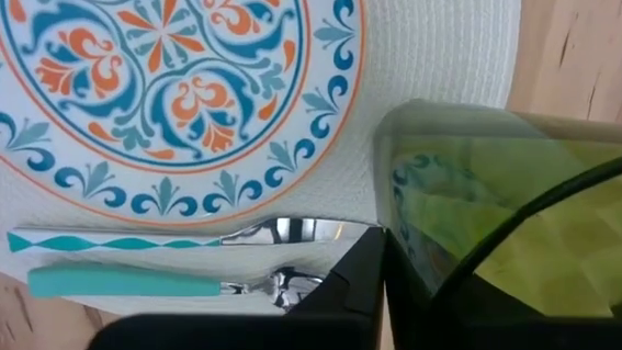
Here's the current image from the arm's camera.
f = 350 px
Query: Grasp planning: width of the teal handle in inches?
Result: The breadth of the teal handle is about 0.7 inches.
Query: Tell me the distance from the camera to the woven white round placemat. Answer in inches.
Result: The woven white round placemat has a depth from the camera of 7.8 inches.
